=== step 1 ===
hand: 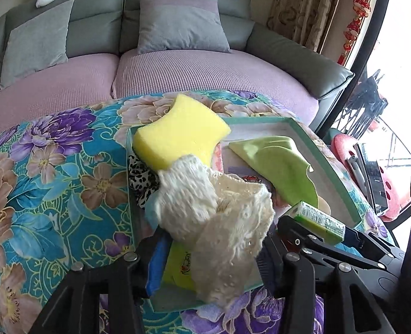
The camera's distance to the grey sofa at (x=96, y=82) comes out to 424 mm.
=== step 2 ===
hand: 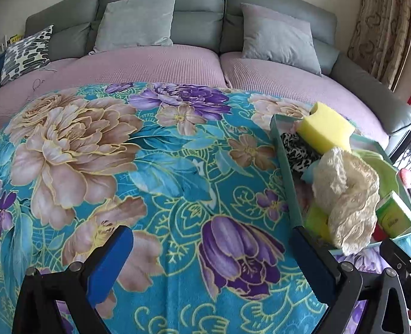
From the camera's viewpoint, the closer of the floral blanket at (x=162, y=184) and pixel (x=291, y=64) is the floral blanket at (x=162, y=184).
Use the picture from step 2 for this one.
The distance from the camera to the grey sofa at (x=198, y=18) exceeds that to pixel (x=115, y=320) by 632 mm.
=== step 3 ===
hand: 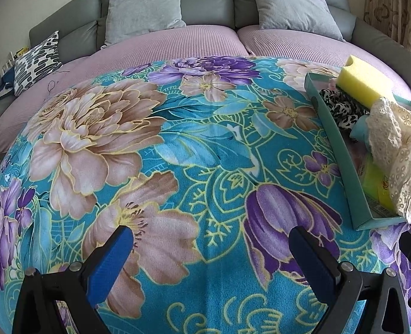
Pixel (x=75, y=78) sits 444 mm from the camera.
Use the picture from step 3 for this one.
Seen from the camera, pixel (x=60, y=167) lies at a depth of 201 mm.
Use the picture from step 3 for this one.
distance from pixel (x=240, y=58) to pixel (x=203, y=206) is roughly 325 mm
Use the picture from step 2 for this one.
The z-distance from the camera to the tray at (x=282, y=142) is 245 mm.
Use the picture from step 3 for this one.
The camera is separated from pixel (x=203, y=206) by 153 mm.
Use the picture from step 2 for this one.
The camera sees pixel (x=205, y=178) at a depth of 225 mm.
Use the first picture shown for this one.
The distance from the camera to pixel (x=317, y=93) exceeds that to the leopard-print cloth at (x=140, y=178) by 480 mm.
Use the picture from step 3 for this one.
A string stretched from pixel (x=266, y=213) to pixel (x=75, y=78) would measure 654 mm.
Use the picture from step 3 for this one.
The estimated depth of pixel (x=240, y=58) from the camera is 334 mm.
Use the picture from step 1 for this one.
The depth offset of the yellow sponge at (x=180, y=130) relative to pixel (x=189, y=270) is 28 mm.
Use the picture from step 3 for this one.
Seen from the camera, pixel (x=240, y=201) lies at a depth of 153 mm.
